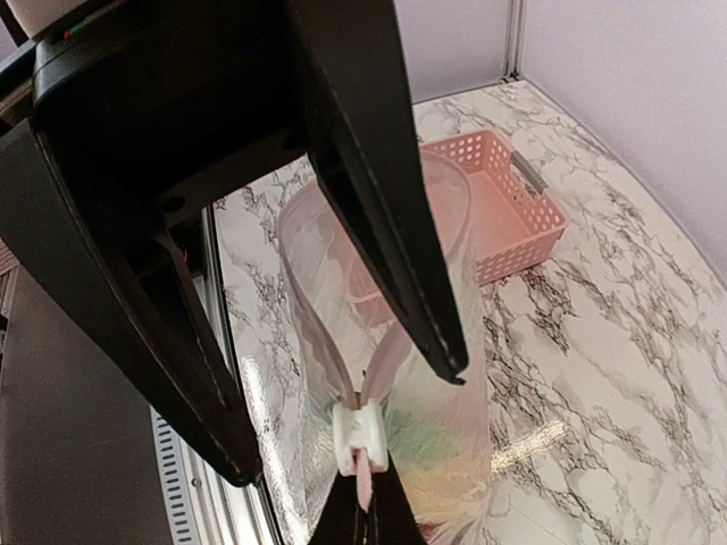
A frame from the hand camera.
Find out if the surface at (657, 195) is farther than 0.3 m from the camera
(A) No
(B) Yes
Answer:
B
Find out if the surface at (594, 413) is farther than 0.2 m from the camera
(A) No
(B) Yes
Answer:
B
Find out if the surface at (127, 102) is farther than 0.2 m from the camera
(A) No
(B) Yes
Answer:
A
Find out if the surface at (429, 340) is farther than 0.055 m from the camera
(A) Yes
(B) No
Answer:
A
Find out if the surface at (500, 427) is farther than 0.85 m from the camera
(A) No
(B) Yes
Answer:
A
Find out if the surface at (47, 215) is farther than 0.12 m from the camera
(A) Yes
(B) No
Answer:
B
